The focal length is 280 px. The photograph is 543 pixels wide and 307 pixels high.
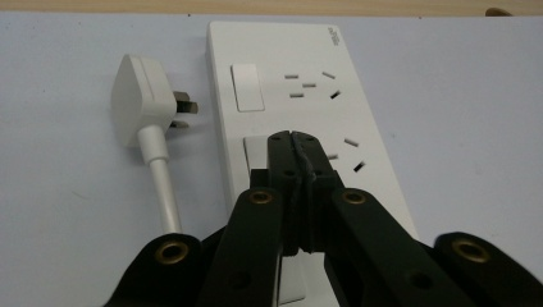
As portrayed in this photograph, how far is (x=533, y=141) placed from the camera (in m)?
0.21

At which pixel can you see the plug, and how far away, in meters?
[142, 97], 0.117 meters

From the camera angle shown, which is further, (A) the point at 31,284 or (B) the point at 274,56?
(B) the point at 274,56

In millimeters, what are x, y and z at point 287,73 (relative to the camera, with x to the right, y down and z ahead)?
(9, -45, 157)

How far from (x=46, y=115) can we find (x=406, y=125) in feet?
0.71

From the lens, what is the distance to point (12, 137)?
0.14 metres

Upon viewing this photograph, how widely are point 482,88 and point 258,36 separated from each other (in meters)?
0.19

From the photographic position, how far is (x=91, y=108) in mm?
150

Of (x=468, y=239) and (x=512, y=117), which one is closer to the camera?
(x=468, y=239)

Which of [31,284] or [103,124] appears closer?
[31,284]

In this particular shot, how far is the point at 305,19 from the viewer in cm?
21.4

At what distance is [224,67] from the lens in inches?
5.91

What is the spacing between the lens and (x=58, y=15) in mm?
170

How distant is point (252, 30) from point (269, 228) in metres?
0.14

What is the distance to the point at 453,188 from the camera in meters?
0.18

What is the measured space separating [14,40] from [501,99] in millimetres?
340

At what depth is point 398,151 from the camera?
0.18m

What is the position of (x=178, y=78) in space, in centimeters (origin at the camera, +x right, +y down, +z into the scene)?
(-5.7, -4.6, 16.9)
